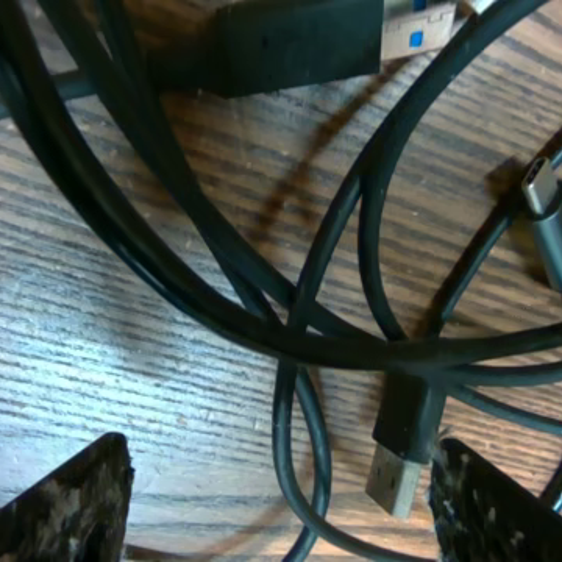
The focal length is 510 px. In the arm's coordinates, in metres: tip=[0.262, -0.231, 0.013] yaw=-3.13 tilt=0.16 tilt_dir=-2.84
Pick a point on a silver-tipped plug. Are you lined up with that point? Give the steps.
Silver-tipped plug: pixel (406, 445)
Where the gripper would land: (267, 394)
Gap right in the picture ≈ 0.026 m
Gap up in the picture ≈ -0.002 m
Picture right, in the arm's axes = (cos(yaw), sin(yaw)) = (cos(-3.13), sin(-3.13)) = (-1.000, -0.012)
Picture up, in the arm's axes = (-sin(yaw), cos(yaw)) = (0.012, -1.000)
Move = gap right × picture right + gap up × picture up = 0.026 × (-1.000, -0.012) + (-0.002) × (0.012, -1.000) = (-0.026, 0.002) m
Goal = tip + move = (0.262, -0.231) + (-0.026, 0.002) = (0.236, -0.229) m
Length of the move = √((-0.026)² + 0.002²) = 0.026 m
Lined up (within 0.02 m)? 0.026 ≥ 0.02, so no
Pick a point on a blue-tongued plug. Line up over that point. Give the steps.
Blue-tongued plug: pixel (302, 39)
Where the gripper would land: (267, 394)
Gap right in the picture ≈ 0.005 m
Gap up in the picture ≈ 0.072 m
Picture right, in the arm's axes = (cos(yaw), sin(yaw)) = (cos(-3.13), sin(-3.13)) = (-1.000, -0.012)
Picture up, in the arm's axes = (-sin(yaw), cos(yaw)) = (0.012, -1.000)
Move = gap right × picture right + gap up × picture up = 0.005 × (-1.000, -0.012) + 0.072 × (0.012, -1.000) = (-0.004, -0.072) m
Goal = tip + move = (0.262, -0.231) + (-0.004, -0.072) = (0.258, -0.303) m
Length of the move = √((-0.004)² + (-0.072)²) = 0.072 m
Lined up already (within 0.02 m)? 0.072 ≥ 0.02, so no
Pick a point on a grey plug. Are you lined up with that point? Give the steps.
Grey plug: pixel (556, 227)
Where the gripper would land: (267, 394)
Gap right in the picture ≈ 0.053 m
Gap up in the picture ≈ 0.040 m
Picture right, in the arm's axes = (cos(yaw), sin(yaw)) = (cos(-3.13), sin(-3.13)) = (-1.000, -0.012)
Picture up, in the arm's axes = (-sin(yaw), cos(yaw)) = (0.012, -1.000)
Move = gap right × picture right + gap up × picture up = 0.053 × (-1.000, -0.012) + 0.040 × (0.012, -1.000) = (-0.053, -0.041) m
Goal = tip + move = (0.262, -0.231) + (-0.053, -0.041) = (0.209, -0.272) m
Length of the move = √((-0.053)² + (-0.041)²) = 0.067 m
Lined up (within 0.02 m)? 0.067 ≥ 0.02, so no
